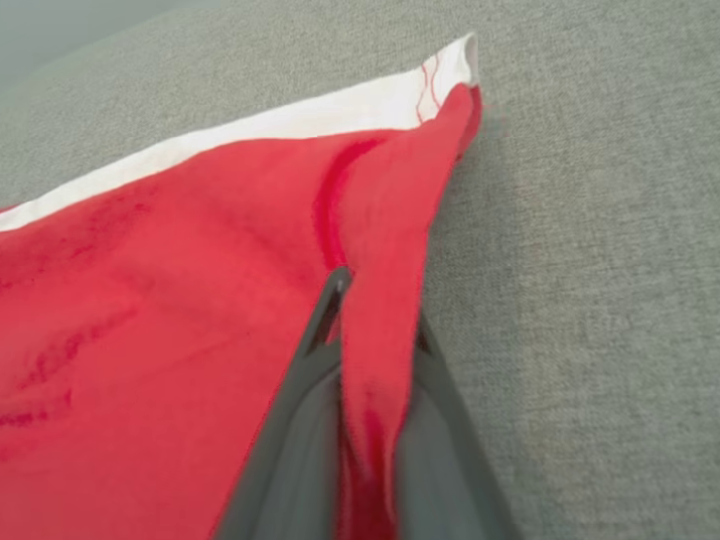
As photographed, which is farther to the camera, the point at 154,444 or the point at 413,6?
the point at 413,6

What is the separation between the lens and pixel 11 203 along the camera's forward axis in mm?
232

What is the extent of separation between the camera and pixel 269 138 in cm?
17.4

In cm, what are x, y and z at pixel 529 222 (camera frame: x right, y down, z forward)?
(4.6, -1.3, 13.4)

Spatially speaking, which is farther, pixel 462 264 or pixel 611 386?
pixel 462 264

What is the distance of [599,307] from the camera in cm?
11.9

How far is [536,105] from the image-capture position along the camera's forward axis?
149 mm

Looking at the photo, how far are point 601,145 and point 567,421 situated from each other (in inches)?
2.96

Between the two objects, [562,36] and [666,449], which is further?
[562,36]

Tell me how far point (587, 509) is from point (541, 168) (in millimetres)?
85

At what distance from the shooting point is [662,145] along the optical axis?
13.0 cm

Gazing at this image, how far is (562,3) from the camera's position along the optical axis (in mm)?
164

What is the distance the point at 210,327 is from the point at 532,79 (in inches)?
4.96

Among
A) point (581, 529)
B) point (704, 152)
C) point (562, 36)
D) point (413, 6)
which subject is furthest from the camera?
point (413, 6)

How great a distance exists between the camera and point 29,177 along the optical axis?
0.24 meters

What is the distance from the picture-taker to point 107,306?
0.17 metres

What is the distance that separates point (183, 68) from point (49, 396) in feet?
0.53

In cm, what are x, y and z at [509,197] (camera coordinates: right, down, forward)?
(4.2, -2.0, 13.9)

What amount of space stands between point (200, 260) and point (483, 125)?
9.9 centimetres

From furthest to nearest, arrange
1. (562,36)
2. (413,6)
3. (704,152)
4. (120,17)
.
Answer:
(120,17) → (413,6) → (562,36) → (704,152)

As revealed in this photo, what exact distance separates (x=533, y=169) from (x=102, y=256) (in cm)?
15.3

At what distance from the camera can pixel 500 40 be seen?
16.6cm

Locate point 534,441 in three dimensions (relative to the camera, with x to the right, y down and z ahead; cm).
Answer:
(3.8, 3.8, 11.2)
